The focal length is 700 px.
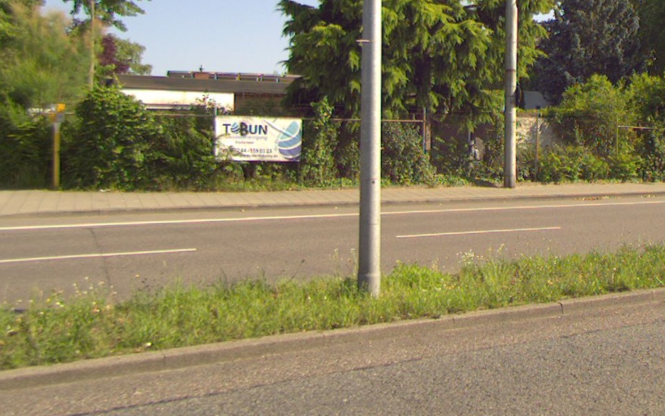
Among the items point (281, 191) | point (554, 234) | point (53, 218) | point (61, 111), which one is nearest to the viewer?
point (554, 234)

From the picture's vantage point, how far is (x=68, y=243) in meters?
10.1

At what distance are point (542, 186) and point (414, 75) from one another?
17.3ft

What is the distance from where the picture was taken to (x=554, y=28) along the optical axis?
49.4 metres

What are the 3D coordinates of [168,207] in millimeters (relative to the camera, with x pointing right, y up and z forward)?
(-3180, 55, 15109)

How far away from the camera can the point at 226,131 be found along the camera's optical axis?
1745 centimetres

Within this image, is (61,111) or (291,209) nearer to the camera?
(291,209)

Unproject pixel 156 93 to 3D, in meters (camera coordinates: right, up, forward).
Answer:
(-6.60, 4.30, 28.60)

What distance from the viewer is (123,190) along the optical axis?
55.9 ft

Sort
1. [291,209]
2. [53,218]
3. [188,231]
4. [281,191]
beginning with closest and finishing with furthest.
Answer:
[188,231] < [53,218] < [291,209] < [281,191]

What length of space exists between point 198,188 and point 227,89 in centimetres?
1286

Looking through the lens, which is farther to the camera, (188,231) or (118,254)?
(188,231)

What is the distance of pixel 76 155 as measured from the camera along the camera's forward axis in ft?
58.4

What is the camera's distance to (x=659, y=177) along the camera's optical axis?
2190cm

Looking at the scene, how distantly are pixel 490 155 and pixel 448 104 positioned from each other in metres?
1.91

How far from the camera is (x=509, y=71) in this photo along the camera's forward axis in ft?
61.8

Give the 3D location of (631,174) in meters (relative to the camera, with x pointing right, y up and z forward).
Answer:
(9.67, 0.97, 21.60)

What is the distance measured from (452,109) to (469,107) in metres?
0.54

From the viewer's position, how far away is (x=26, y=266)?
27.9 ft

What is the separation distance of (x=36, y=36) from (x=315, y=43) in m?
7.24

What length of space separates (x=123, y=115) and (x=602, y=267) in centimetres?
1341

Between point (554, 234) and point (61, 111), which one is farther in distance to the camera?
point (61, 111)

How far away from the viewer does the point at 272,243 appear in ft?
32.9
